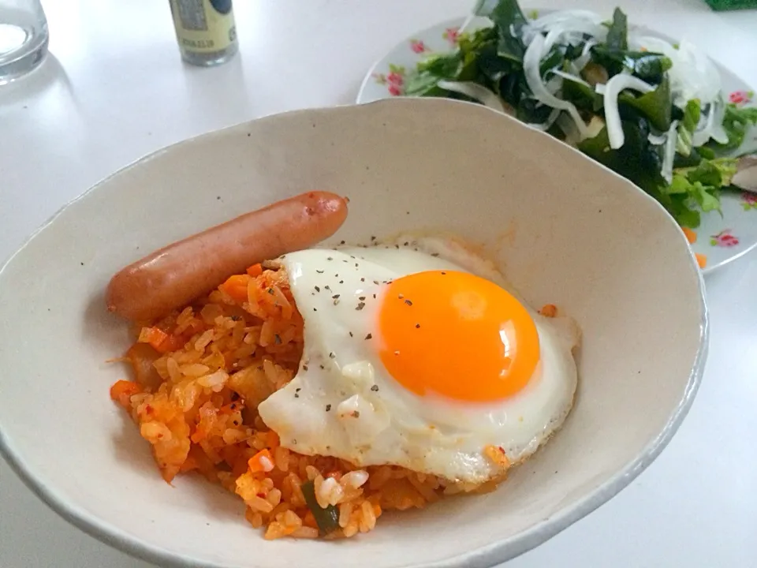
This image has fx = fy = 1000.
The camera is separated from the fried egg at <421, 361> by 296 millimetres.
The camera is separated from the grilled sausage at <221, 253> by 322 millimetres.
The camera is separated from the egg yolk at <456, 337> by 300 millimetres.
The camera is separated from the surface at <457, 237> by 354 millimetres.
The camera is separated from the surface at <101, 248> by 316 millimetres.
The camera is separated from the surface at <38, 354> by 293 millimetres.
